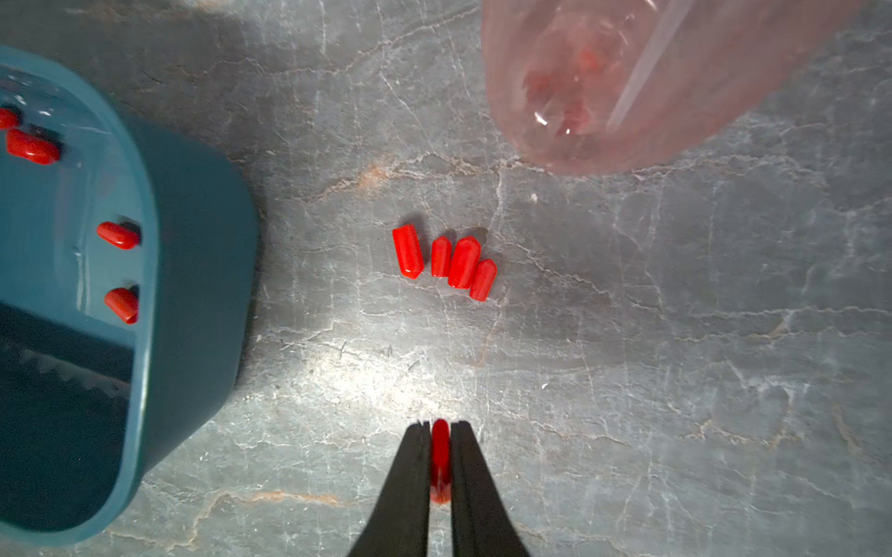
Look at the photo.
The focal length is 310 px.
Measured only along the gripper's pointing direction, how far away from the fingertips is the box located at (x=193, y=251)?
4.1 centimeters
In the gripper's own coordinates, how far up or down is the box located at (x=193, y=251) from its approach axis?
up 4.3 centimeters
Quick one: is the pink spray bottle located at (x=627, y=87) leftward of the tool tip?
nope
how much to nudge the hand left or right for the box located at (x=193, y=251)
left 9.1 centimeters
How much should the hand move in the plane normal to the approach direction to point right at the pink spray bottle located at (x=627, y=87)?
right 7.9 centimeters, up 9.3 centimeters
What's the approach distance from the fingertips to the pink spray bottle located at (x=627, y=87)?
8.9 centimeters
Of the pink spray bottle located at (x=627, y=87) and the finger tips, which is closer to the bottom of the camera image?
the finger tips
